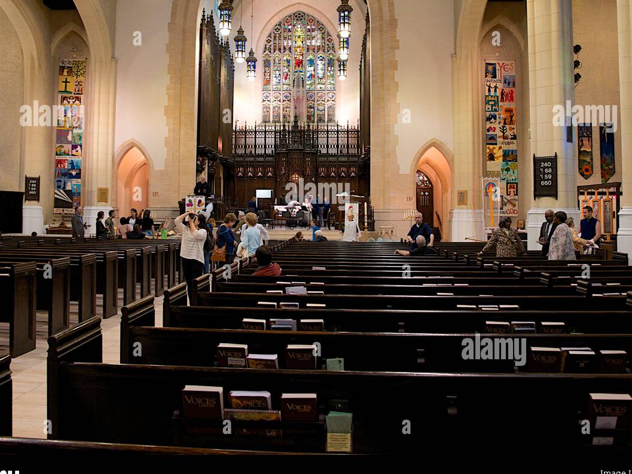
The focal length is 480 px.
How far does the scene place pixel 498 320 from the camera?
105 inches

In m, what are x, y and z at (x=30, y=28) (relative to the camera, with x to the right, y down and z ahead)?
(-8.81, -6.42, 14.52)

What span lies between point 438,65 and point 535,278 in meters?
12.2

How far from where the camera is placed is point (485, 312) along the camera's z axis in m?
2.66

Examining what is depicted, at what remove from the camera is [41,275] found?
502 centimetres

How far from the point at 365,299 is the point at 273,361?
144 centimetres

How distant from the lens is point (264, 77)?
24.8m

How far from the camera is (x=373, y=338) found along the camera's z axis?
7.30 feet

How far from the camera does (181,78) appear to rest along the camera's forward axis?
1545 cm

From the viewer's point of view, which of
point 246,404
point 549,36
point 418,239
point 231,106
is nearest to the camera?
point 246,404

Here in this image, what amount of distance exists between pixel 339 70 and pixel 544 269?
59.6ft

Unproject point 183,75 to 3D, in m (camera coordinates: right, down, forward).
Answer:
(-4.35, -5.30, 15.50)

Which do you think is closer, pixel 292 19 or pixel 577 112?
pixel 577 112

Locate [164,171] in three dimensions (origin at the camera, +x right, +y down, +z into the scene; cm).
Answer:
(-486, -210, 1527)

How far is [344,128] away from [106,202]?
42.6ft

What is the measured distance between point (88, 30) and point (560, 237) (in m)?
14.5

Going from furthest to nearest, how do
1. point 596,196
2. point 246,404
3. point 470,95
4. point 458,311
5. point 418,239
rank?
point 470,95
point 596,196
point 418,239
point 458,311
point 246,404

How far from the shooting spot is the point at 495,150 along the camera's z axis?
50.4 feet

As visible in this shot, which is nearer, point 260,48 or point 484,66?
point 484,66

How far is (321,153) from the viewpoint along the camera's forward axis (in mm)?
22029

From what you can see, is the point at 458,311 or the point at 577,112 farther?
the point at 577,112

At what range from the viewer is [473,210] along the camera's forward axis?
14.3 metres

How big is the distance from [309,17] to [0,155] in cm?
1647
